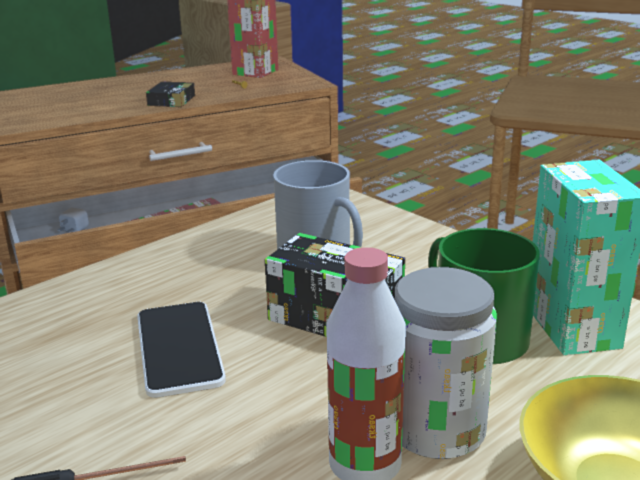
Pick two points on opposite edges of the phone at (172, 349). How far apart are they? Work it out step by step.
True size ≈ 7.0 cm
Edges: (142, 354), (216, 342)
Size in the image = √((216 − 142)² + (354 − 342)²) = 75 px
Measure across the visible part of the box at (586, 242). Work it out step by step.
True size ≈ 18.1 cm
Edges: (586, 161), (586, 352)
Size in the image = 352 − 161 = 191 px
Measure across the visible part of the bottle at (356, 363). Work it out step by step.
True size ≈ 5.5 cm
Edges: (327, 363), (404, 363)
Size in the image = 404 − 327 = 77 px
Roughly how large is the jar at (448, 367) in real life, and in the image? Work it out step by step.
True size ≈ 14.9 cm
Edges: (443, 267), (453, 457)
Size in the image = √((453 − 443)² + (457 − 267)²) = 190 px
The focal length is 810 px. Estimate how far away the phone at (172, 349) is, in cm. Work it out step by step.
Distance = focal length × true size ÷ size in the image = 810 × 7.0 ÷ 75 = 75.6 cm
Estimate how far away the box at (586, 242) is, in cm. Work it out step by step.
Distance = focal length × true size ÷ size in the image = 810 × 18.1 ÷ 191 = 76.8 cm
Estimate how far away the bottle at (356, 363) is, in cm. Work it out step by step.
Distance = focal length × true size ÷ size in the image = 810 × 5.5 ÷ 77 = 57.9 cm
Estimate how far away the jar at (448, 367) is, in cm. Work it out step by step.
Distance = focal length × true size ÷ size in the image = 810 × 14.9 ÷ 190 = 63.5 cm
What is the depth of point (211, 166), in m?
1.57
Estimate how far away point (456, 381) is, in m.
0.60
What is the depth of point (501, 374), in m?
0.74
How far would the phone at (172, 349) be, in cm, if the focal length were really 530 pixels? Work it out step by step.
Distance = focal length × true size ÷ size in the image = 530 × 7.0 ÷ 75 = 49.5 cm
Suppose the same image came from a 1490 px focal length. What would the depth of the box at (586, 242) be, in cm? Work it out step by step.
Distance = focal length × true size ÷ size in the image = 1490 × 18.1 ÷ 191 = 141.2 cm
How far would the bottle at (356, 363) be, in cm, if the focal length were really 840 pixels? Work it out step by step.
Distance = focal length × true size ÷ size in the image = 840 × 5.5 ÷ 77 = 60.0 cm
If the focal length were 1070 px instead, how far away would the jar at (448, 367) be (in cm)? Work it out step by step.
Distance = focal length × true size ÷ size in the image = 1070 × 14.9 ÷ 190 = 83.9 cm
